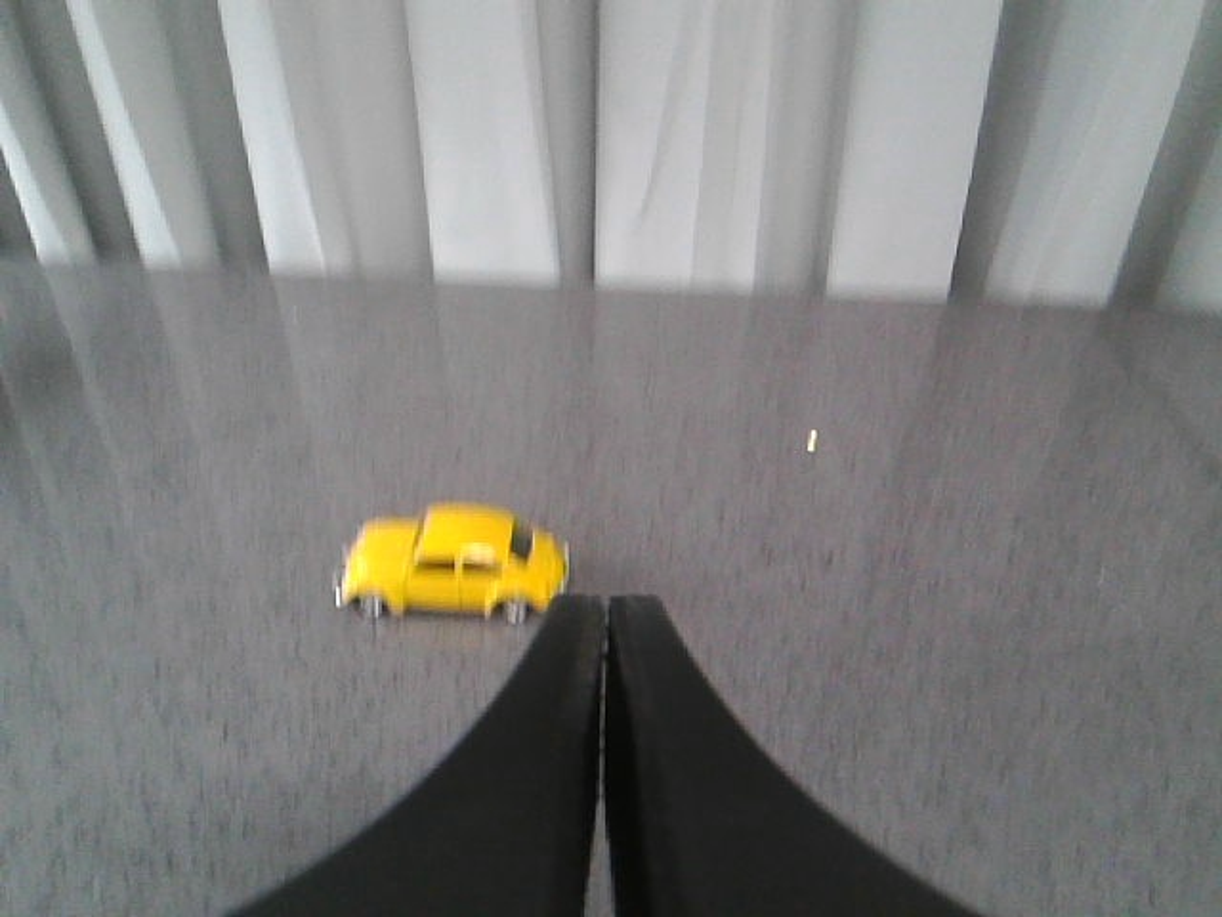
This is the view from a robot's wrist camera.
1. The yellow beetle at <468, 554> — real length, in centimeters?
10.7 centimeters
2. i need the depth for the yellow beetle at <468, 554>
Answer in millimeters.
439 millimeters
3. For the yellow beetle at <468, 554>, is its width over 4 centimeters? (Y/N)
Y
